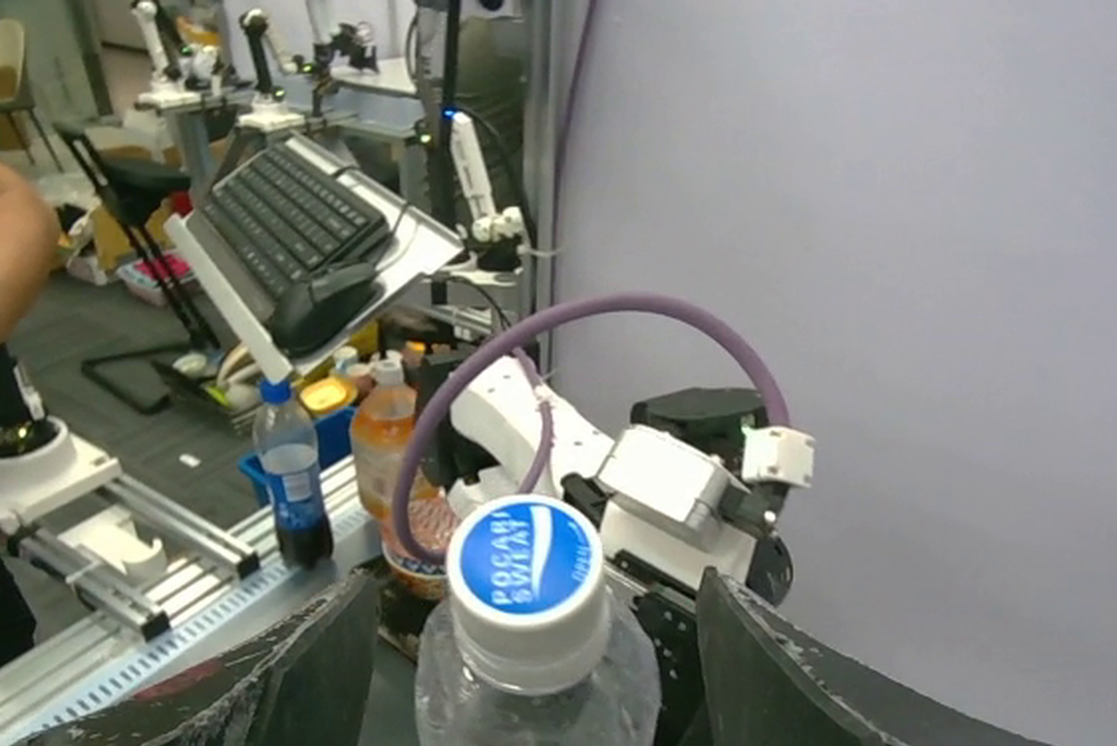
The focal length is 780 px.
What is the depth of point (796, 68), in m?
0.587
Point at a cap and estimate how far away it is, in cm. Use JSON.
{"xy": [529, 597], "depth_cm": 14.2}
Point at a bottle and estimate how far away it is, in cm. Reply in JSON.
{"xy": [539, 675], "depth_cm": 15.4}
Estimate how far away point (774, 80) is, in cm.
60.0
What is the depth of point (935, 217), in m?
0.580
